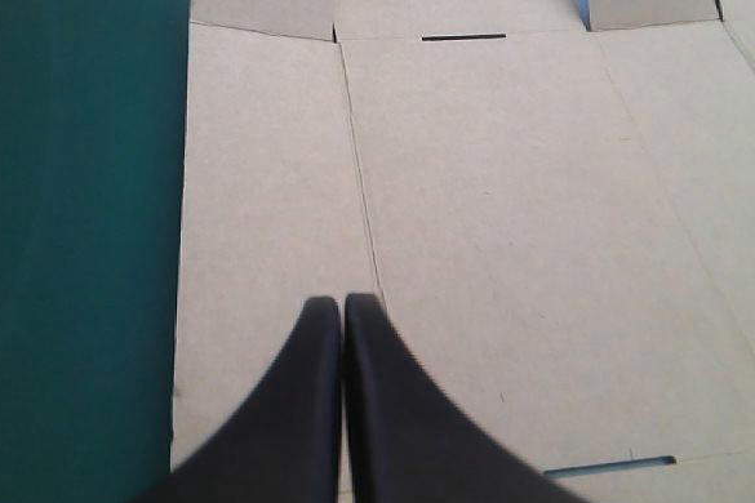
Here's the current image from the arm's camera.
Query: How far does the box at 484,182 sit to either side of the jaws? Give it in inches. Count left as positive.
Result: -3
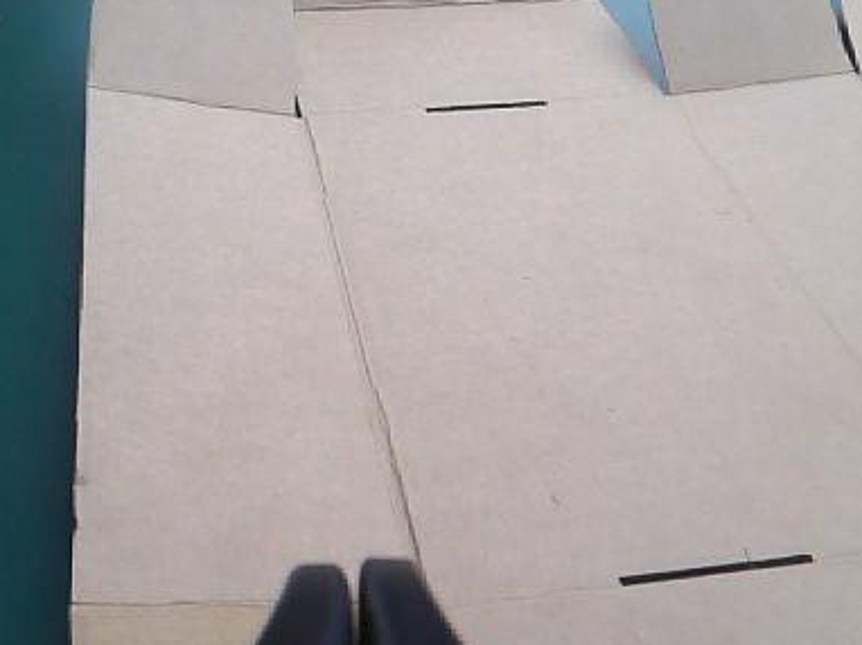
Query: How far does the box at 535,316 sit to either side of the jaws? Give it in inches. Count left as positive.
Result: -3
